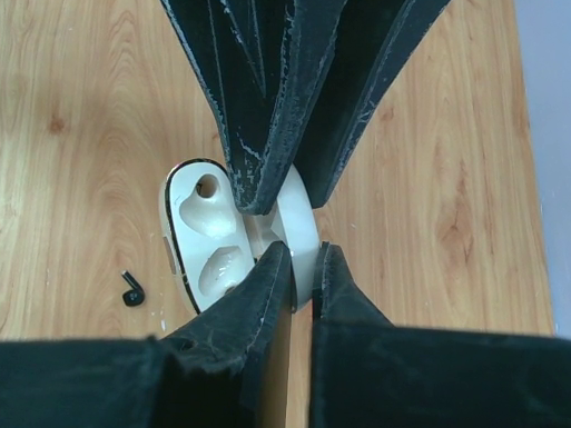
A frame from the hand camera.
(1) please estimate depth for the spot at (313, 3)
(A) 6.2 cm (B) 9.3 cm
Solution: (B) 9.3 cm
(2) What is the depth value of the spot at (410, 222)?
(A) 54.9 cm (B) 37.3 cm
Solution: (A) 54.9 cm
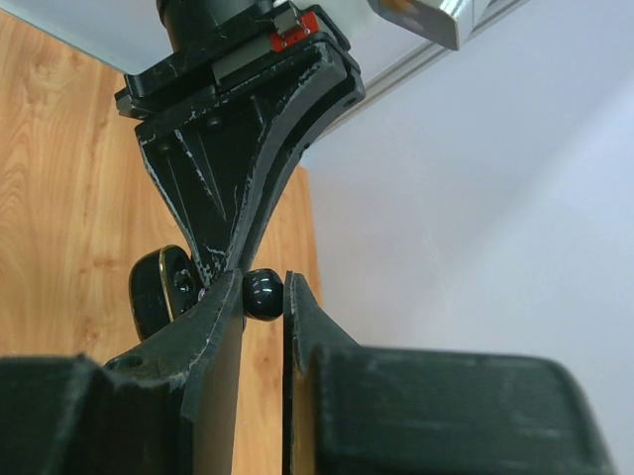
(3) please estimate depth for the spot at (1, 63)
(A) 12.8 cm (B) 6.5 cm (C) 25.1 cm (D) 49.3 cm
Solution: (D) 49.3 cm
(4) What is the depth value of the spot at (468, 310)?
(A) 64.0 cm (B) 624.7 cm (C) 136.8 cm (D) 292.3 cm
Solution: (A) 64.0 cm
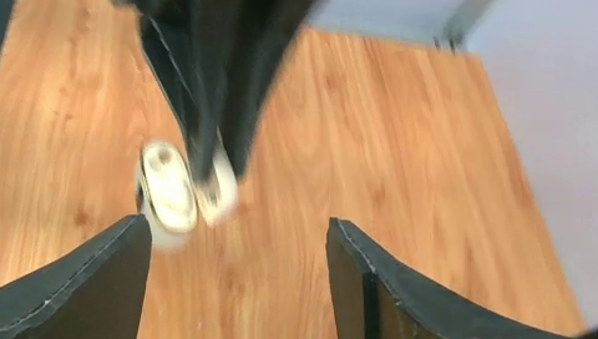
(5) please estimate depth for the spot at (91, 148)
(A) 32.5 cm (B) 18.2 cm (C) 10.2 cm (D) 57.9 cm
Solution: (D) 57.9 cm
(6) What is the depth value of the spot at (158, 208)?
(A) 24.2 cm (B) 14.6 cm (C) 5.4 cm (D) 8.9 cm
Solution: (A) 24.2 cm
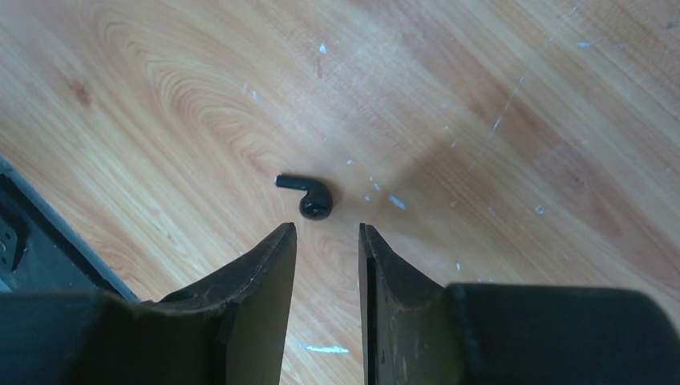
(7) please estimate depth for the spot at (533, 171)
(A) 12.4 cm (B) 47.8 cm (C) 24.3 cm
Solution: (A) 12.4 cm
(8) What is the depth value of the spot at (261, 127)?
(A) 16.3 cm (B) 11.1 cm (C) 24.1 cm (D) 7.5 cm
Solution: (A) 16.3 cm
